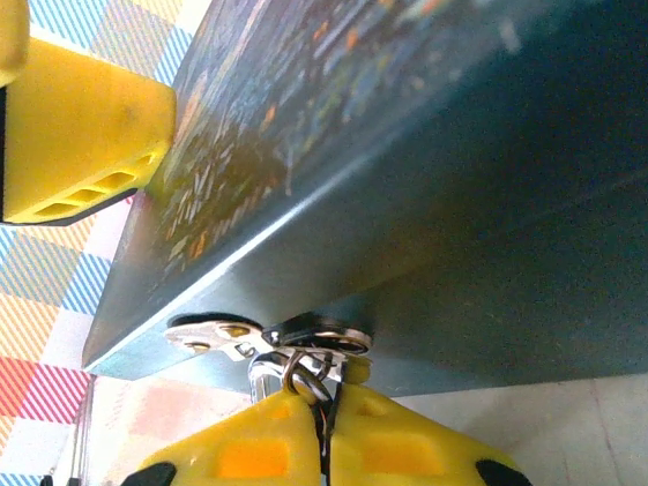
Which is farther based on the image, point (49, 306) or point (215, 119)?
point (49, 306)

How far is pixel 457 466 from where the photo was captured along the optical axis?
0.06m

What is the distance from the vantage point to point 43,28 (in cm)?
57.4

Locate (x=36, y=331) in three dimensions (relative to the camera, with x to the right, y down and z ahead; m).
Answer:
(-0.410, 0.127, 0.635)

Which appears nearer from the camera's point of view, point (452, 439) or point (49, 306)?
point (452, 439)

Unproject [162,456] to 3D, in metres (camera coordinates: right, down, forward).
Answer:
(-0.024, 0.031, 0.066)

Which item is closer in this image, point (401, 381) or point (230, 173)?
point (230, 173)

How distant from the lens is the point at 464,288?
0.206ft

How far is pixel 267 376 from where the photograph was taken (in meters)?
0.10

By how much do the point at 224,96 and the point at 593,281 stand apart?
0.07 m

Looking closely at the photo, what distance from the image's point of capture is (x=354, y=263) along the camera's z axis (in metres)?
0.06

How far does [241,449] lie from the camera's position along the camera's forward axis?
0.07 meters

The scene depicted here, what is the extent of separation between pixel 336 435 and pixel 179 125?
0.297ft

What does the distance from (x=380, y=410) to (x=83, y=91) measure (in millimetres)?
114

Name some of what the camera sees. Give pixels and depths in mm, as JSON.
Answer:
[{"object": "key", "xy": [326, 418], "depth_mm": 80}, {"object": "metal latch", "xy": [218, 335], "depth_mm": 83}]

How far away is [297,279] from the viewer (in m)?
0.06

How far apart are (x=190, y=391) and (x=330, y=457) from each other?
23.0 cm

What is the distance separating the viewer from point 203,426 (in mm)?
235
